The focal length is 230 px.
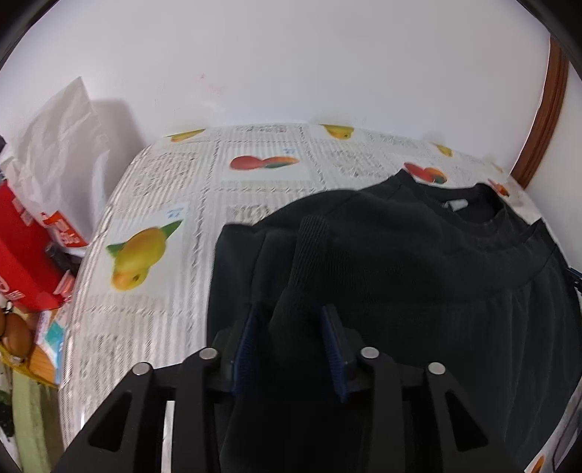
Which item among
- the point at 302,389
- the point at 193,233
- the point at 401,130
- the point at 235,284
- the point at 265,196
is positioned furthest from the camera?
the point at 401,130

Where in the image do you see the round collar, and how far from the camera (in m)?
(474,213), 0.244 m

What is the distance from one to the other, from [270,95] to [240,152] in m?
0.120

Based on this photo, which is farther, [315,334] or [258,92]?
[258,92]

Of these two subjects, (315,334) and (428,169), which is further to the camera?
(428,169)

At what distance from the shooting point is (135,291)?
156mm

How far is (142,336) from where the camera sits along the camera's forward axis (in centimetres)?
13.5

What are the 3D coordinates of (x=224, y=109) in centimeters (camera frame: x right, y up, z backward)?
(-10.7, 20.8, -31.9)

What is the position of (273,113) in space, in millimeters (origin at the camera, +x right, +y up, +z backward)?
(-29, 205, -337)

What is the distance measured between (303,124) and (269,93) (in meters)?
0.082

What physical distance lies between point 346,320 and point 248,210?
0.140 meters

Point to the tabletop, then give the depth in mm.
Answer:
[151,321], 143 mm

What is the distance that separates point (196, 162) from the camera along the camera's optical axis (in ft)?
0.885

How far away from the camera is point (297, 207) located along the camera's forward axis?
0.196 m

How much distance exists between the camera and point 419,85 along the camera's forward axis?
29.6cm

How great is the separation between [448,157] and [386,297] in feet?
1.347

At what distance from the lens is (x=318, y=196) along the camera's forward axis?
20.3 centimetres

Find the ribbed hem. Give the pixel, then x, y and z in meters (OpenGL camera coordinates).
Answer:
[403, 269], at (0.081, -0.023, -0.148)

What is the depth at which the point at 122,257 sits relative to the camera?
17.5 centimetres

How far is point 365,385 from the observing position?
0.061 metres
